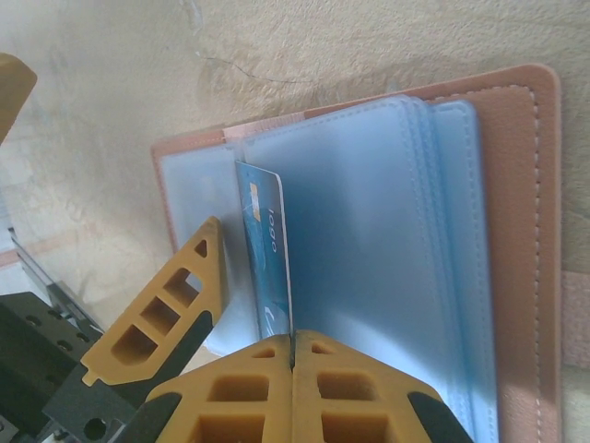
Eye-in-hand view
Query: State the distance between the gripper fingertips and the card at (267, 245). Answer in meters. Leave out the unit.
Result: 0.03
